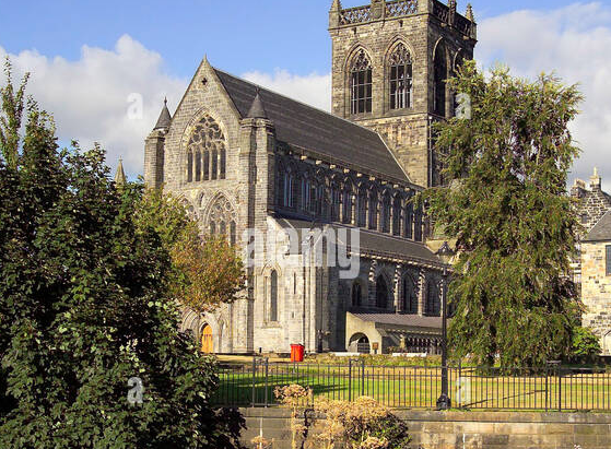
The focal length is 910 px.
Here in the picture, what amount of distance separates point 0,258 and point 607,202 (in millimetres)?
51553

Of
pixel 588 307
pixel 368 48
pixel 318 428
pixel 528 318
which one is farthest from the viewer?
pixel 368 48

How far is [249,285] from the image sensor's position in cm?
5334

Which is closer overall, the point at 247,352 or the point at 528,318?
the point at 528,318

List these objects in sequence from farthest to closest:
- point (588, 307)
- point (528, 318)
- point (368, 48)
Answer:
point (368, 48) → point (588, 307) → point (528, 318)

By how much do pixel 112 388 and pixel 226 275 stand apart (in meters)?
32.2

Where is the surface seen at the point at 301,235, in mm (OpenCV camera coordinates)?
(-257, 686, 54413)

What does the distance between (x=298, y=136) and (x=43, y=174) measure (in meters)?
45.0

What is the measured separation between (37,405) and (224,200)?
4043 centimetres

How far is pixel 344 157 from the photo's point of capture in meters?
65.1

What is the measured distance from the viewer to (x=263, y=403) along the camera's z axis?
20.3m

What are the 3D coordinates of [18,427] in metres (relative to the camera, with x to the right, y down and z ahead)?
(-4.82, 3.41, 15.07)

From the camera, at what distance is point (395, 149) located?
75373 millimetres

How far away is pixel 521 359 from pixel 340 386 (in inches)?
431

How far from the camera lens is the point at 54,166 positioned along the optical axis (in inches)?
676

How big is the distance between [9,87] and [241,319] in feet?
106

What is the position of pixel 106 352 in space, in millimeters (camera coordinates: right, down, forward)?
(-3397, 2187, 15471)

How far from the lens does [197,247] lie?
4857cm

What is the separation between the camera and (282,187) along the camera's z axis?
186 ft

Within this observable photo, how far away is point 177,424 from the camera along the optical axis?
52.6ft

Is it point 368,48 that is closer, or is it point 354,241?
point 354,241

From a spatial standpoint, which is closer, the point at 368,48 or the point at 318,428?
the point at 318,428

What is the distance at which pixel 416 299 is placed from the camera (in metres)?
63.4
